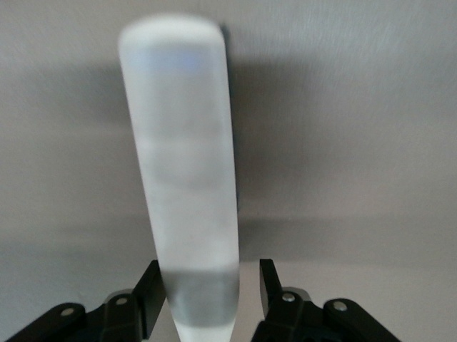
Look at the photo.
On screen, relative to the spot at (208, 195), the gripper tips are lower.
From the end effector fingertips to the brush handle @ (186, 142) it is 0.089 metres.
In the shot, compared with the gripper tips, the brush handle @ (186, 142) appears higher.
